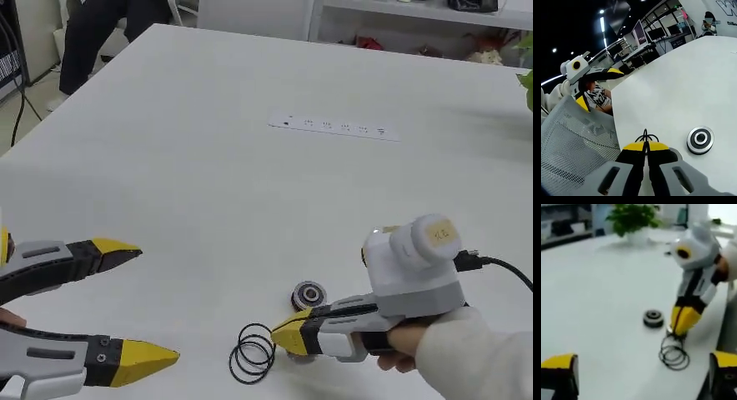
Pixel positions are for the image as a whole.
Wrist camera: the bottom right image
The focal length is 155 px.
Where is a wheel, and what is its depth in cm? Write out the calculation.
Pixel: (653, 317)
Endpoints: (642, 318), (663, 318)
Apparent size = 663 - 642 = 21 px
Physical size ≈ 4.0 cm
Depth = focal length × physical size / apparent size = 155 × 4.0 / 21 = 29.5 cm
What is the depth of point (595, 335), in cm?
27.4
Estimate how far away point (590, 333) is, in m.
0.277
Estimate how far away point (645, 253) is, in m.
0.830
